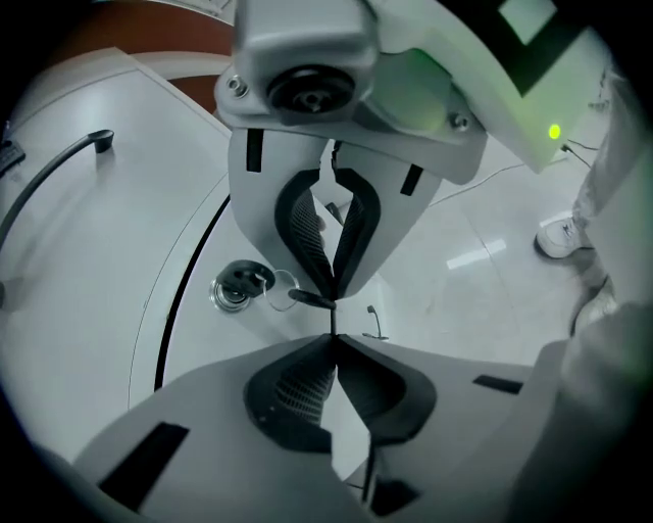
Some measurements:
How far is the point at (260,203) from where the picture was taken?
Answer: 9.7 cm.
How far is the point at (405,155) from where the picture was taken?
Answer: 7.0 cm.
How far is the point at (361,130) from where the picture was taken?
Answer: 6.4 cm.
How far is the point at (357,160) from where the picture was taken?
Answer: 7.8 cm.
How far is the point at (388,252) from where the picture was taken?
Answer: 11.2 cm.
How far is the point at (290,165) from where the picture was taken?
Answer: 8.2 cm.
